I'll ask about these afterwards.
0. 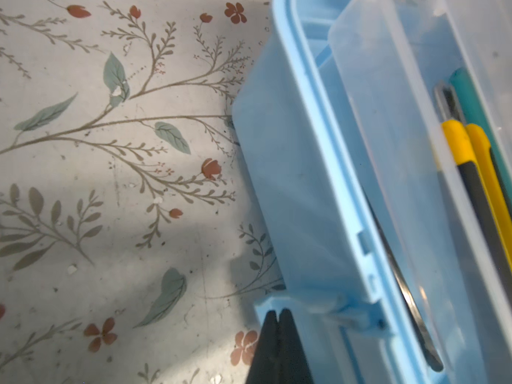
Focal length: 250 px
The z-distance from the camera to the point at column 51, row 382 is 11.2 centimetres.
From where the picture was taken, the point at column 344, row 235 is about 7.8 centimetres away.
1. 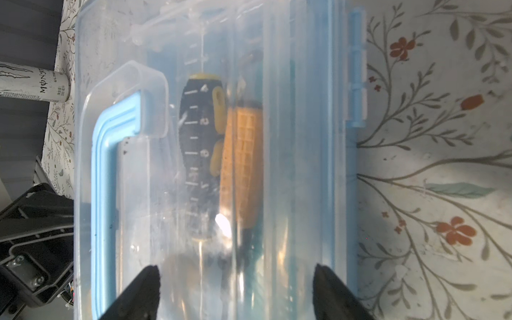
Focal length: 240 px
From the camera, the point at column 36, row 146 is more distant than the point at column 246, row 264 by 45.7 centimetres.
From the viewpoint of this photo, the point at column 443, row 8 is 14.4 centimetres away.
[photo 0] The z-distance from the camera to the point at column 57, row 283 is 11.8 centimetres.
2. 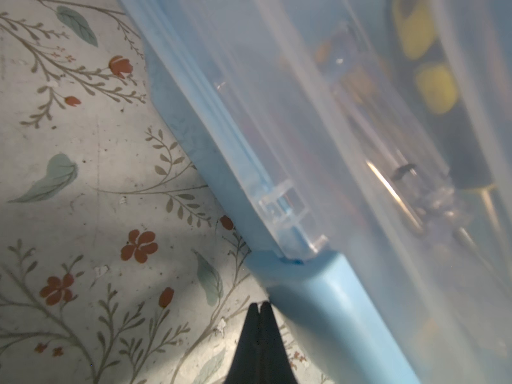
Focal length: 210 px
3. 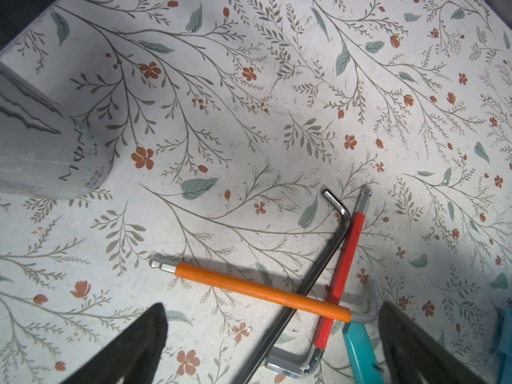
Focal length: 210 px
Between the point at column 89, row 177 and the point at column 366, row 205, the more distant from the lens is the point at column 366, row 205.
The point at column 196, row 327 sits 18.7 centimetres from the camera.
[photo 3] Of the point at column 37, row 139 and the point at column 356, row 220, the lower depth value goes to the point at column 37, row 139.
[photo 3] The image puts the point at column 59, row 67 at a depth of 19.1 centimetres.
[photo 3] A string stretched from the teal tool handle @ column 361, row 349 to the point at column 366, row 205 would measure 13.0 centimetres.
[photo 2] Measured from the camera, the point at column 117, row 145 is 11.8 centimetres away.
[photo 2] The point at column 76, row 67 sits 11.5 centimetres from the camera.
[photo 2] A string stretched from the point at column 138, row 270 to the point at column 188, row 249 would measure 2.6 centimetres.
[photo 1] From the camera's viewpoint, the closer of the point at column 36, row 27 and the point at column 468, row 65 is the point at column 468, row 65.
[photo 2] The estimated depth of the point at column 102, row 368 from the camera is 10.3 centimetres.
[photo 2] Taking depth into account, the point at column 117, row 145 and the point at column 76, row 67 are 4.3 centimetres apart.
